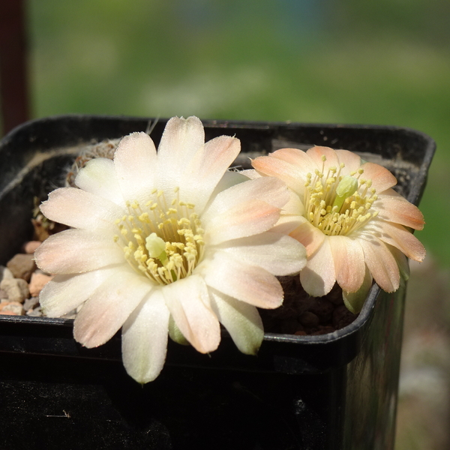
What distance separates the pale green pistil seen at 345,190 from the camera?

approx. 5.6 in

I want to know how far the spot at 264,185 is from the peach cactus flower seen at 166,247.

approx. 0.7 in

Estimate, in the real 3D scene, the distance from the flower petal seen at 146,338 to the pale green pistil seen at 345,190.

approx. 1.5 in

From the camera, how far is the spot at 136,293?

approx. 5.1 in

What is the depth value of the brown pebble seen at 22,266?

approx. 6.9 in

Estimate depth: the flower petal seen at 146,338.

approx. 5.0 in

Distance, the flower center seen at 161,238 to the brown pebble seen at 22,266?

approx. 1.7 in

